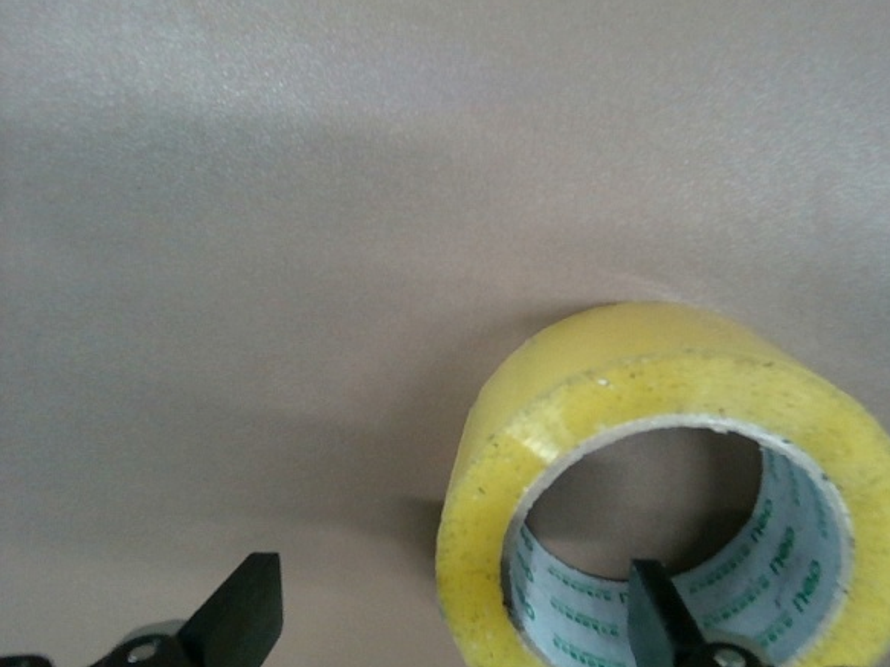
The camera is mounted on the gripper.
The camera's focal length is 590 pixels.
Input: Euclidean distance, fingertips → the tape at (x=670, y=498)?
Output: 7.0 cm.
